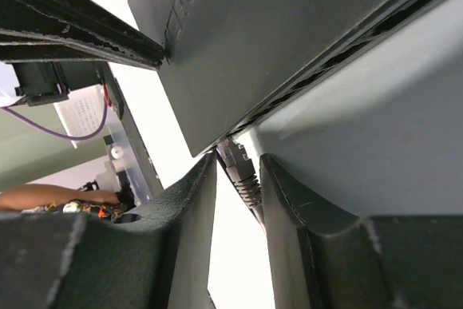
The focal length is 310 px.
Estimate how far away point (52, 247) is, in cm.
3.2
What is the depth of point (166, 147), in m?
0.340
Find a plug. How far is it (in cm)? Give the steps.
Position in the image: (240, 170)
Edges: (234, 187), (256, 175)
Size in pixels = sqrt((256 - 234)^2 + (187 - 175)^2) = 25 px
Physical size ≈ 1.2 cm
Distance from the camera = focal length * physical size / size in pixels = 310 * 1.2 / 25 = 14.9 cm
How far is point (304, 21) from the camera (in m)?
0.068
